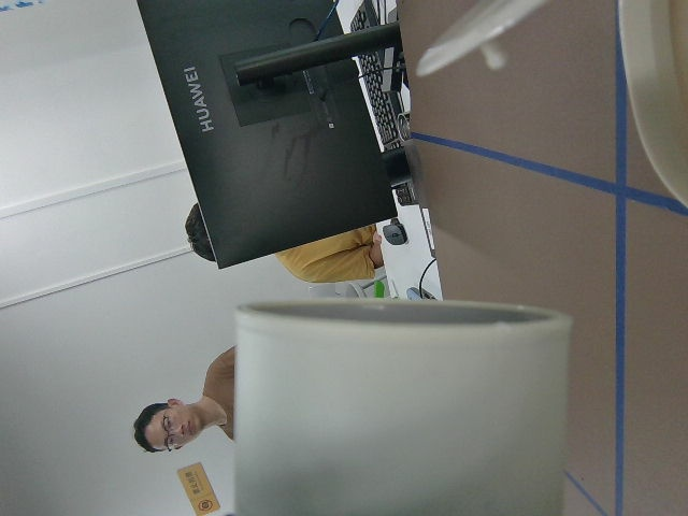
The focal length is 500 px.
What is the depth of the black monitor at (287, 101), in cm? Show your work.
Physical size ≈ 31.1 cm
Edges: (178, 134), (357, 81)
Size in the image = √((357 - 178)² + (134 - 81)²) = 187 px
Depth = focal length · physical size / size in the image = 500 · 31.1 / 187 = 83.2 cm
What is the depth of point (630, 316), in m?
0.430
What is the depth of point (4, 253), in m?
2.398
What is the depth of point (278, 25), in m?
0.830
